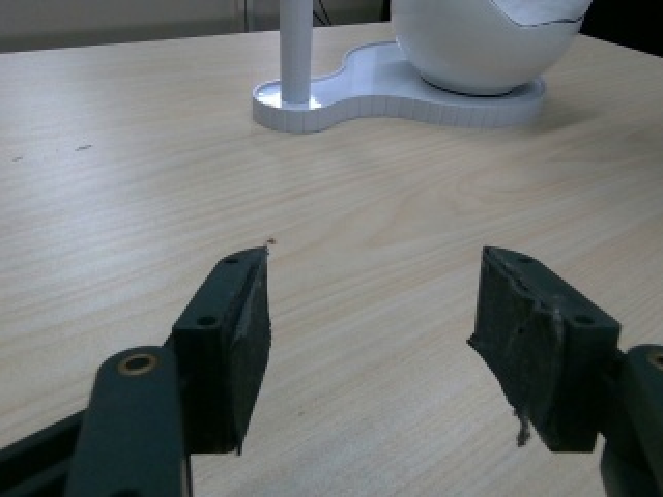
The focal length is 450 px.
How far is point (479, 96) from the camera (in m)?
0.334
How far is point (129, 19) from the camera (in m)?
1.385
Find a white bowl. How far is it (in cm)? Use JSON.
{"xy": [479, 54], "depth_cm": 29.4}
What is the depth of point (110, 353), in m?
0.150
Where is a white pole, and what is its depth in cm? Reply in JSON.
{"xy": [291, 65], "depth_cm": 28.6}
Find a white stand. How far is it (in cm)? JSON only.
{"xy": [378, 88], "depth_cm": 32.9}
